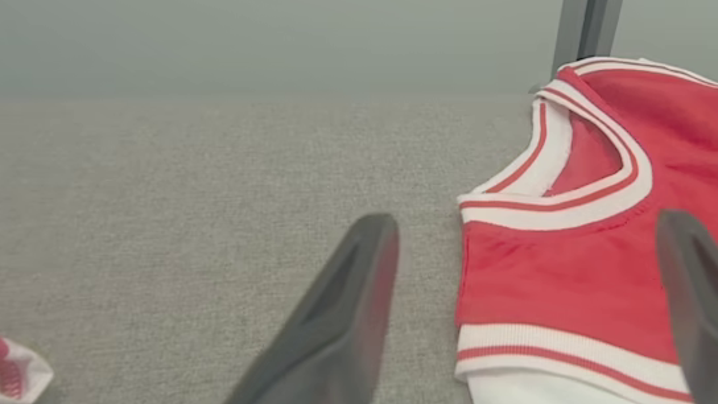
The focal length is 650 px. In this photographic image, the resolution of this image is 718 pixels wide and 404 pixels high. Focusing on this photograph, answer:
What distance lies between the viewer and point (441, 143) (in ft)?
1.089

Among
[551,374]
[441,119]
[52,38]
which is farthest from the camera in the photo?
[52,38]

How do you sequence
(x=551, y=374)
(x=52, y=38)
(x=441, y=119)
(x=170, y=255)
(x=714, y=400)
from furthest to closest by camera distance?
1. (x=52, y=38)
2. (x=441, y=119)
3. (x=170, y=255)
4. (x=551, y=374)
5. (x=714, y=400)

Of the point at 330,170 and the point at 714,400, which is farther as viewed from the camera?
the point at 330,170

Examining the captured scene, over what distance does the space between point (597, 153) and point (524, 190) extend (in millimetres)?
57

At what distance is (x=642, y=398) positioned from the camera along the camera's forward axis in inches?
7.37

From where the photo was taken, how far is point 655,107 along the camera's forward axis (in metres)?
0.331

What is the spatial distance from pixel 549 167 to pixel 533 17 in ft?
1.251

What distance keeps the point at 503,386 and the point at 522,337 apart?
0.056ft

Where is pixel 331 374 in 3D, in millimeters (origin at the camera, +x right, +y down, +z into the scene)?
(-3, 20, 81)

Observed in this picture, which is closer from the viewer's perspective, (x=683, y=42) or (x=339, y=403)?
(x=339, y=403)

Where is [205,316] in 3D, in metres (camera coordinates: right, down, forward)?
(-0.048, 0.036, 0.236)

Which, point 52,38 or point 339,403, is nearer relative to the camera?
point 339,403

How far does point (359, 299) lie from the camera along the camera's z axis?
0.088 meters

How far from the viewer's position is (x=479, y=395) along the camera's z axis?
196mm

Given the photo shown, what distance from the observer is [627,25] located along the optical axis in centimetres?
64.4

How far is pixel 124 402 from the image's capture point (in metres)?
0.210

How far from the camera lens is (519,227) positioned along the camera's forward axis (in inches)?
9.84

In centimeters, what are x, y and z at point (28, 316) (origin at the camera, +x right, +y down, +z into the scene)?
(-10.1, 3.5, 24.1)

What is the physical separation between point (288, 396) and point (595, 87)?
0.330 meters

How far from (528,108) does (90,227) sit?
0.225 metres

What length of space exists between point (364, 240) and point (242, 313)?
14.7 centimetres

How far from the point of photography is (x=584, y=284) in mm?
224
